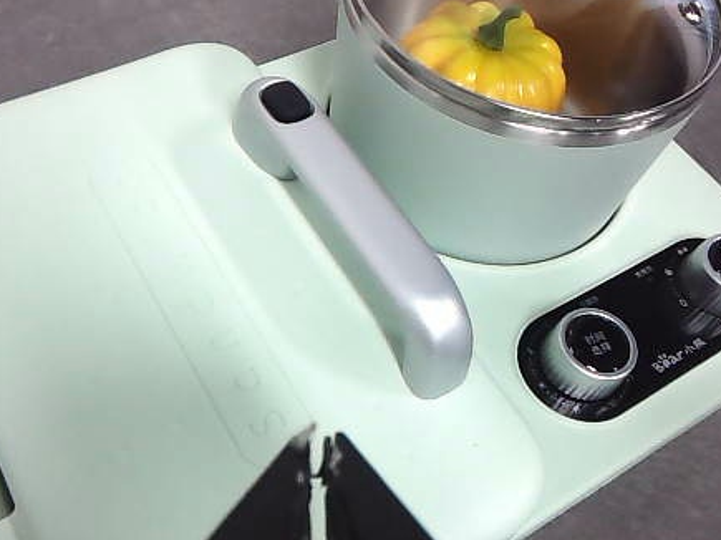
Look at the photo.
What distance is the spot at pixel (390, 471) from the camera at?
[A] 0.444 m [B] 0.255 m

B

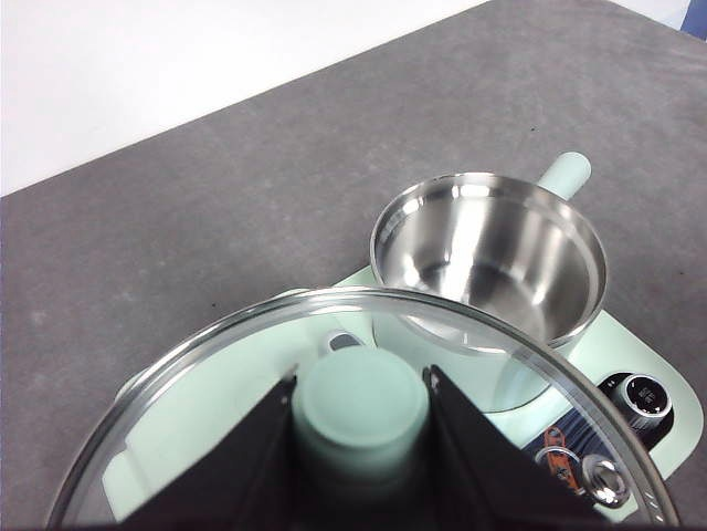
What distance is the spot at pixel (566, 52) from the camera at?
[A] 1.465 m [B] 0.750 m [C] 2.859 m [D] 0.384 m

B

